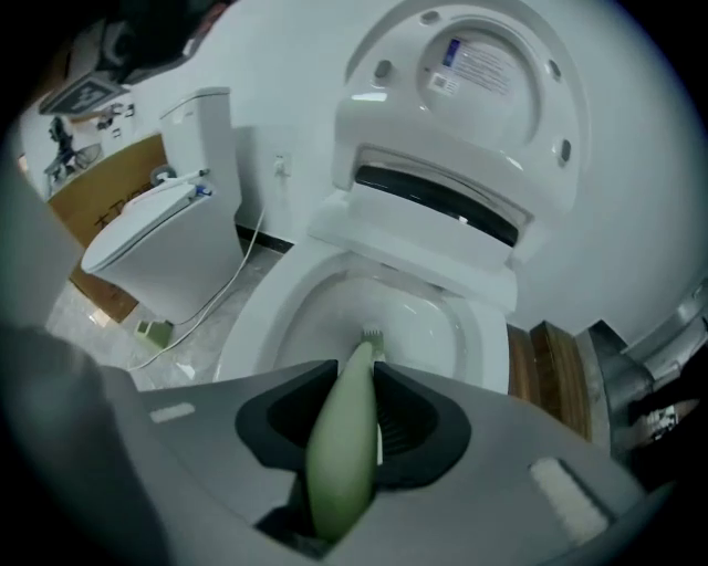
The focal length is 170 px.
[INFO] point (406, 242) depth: 10.3 inches
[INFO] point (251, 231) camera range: 29.9 inches
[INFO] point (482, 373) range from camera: 6.8 inches
